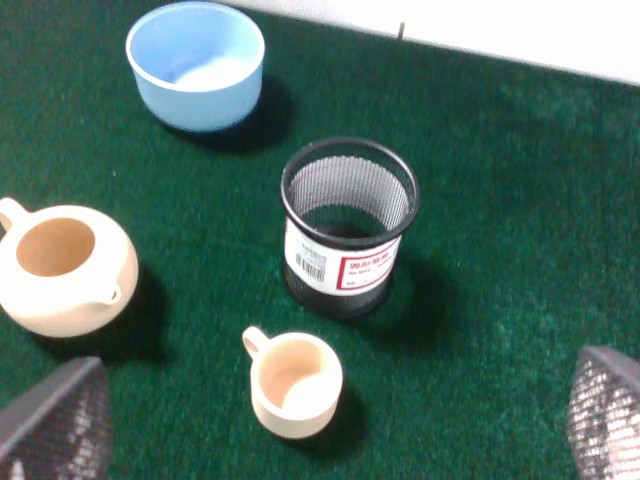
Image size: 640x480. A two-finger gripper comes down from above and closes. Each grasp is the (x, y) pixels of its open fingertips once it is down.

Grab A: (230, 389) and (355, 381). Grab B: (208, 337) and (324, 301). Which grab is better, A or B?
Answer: A

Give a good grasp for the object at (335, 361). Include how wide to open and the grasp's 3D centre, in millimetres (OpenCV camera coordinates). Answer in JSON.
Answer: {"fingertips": [[233, 395], [350, 374]], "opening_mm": 77, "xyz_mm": [-19, 93, 395]}

